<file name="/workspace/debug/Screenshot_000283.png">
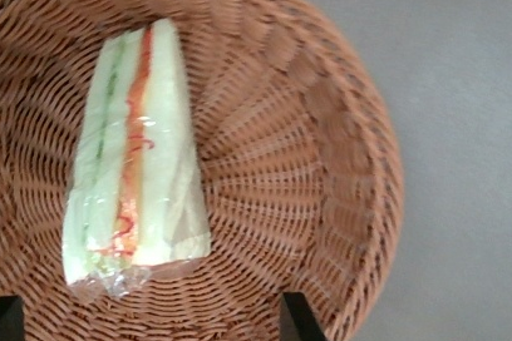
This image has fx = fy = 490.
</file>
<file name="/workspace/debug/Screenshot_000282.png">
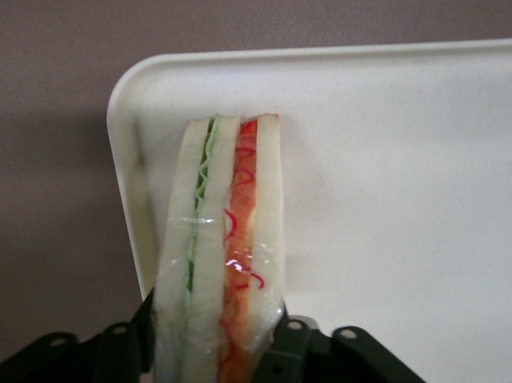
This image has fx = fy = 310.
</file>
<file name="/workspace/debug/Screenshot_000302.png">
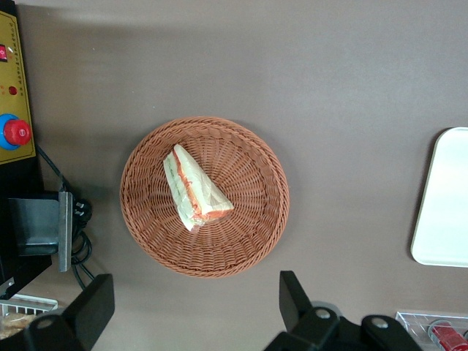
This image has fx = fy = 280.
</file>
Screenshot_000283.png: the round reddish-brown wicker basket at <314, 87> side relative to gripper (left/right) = right
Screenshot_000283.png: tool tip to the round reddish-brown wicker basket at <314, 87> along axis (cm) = 13.5
